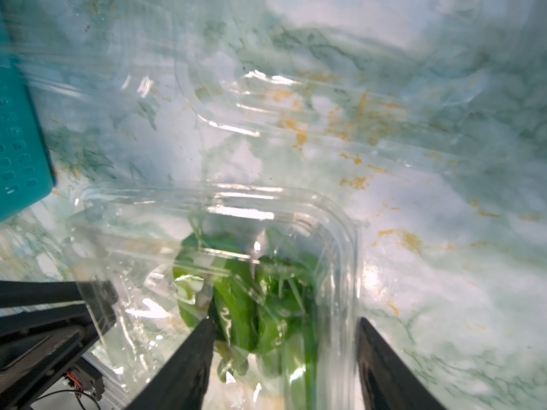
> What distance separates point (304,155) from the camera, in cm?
About 12.1 cm.
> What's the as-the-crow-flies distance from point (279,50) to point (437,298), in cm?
Somewhere around 14.2 cm.
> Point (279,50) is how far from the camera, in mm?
I'd say 109 mm.
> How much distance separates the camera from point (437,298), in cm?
I'd say 12.0 cm.
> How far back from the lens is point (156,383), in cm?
Around 6.3 cm.
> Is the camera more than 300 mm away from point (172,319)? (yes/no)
No.
